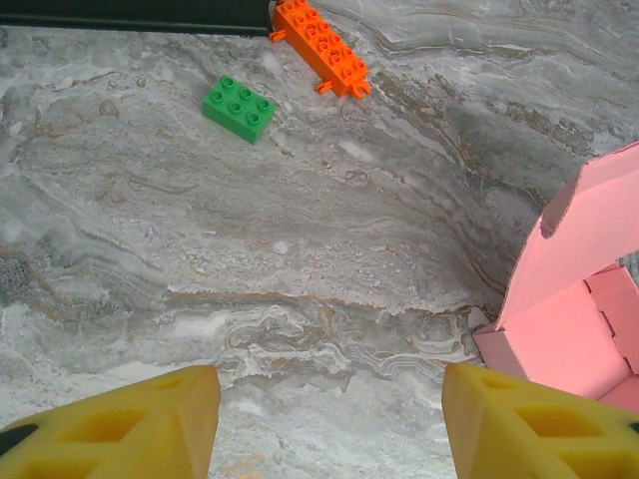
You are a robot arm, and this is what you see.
1. Which side of the gripper, right or left, faces toward the green brick at x=239, y=108 in the camera image?
left
2. Is the paper box at x=574, y=310 closest to the left or right edge of the photo?
right
3. Is the green brick at x=239, y=108 in the direction the gripper goes when it moves right in the camera image?
no
4. Sorting the image centre and the paper box at x=574, y=310 by x descending, which comes first, the centre or the object?
the object
